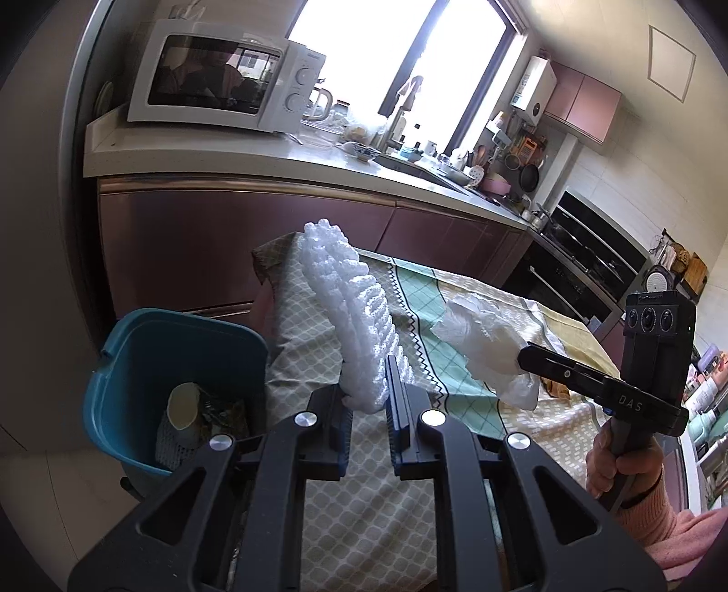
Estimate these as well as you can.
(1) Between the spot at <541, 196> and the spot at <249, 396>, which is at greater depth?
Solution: the spot at <541, 196>
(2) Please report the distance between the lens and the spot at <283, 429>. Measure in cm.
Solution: 7.2 centimetres
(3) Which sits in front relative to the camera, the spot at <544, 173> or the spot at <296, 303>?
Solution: the spot at <296, 303>
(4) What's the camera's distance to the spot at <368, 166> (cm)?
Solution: 72.6 centimetres
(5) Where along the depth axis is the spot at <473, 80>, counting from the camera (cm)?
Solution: 140.6 centimetres
